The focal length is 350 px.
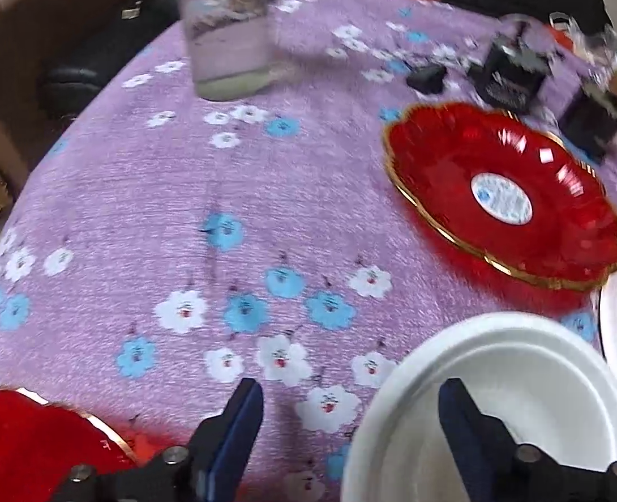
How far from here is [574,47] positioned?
0.75 meters

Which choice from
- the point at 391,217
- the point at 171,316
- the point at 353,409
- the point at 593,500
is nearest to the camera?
the point at 593,500

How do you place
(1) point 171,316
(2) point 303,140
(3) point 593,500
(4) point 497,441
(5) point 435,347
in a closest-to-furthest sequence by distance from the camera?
(3) point 593,500
(4) point 497,441
(5) point 435,347
(1) point 171,316
(2) point 303,140

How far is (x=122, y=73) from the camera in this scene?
0.29 metres

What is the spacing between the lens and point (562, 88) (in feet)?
0.99

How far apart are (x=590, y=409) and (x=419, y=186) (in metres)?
0.15

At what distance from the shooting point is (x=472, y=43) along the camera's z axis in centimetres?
32.6

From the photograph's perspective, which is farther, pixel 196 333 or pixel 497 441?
pixel 196 333

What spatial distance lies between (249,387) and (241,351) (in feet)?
0.16

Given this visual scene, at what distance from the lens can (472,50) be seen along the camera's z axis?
31.2cm

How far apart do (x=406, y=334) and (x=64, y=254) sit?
0.20 m

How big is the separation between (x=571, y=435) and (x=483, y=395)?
0.05 metres

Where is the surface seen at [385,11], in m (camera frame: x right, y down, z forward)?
(0.085, -0.308, 0.358)

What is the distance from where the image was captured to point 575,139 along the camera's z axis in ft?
0.80

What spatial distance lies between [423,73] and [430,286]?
0.19 meters

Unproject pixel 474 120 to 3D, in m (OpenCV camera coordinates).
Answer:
(0.115, -0.098, 0.219)

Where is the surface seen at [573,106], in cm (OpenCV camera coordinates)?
(23.9, -14.7, 23.7)

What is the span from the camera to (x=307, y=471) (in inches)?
4.99

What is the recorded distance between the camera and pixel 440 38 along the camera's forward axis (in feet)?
1.06

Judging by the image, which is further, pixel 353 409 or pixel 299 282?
pixel 299 282

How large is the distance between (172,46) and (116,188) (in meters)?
0.21

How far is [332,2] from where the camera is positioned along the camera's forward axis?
372mm

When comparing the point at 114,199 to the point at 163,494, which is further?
the point at 114,199
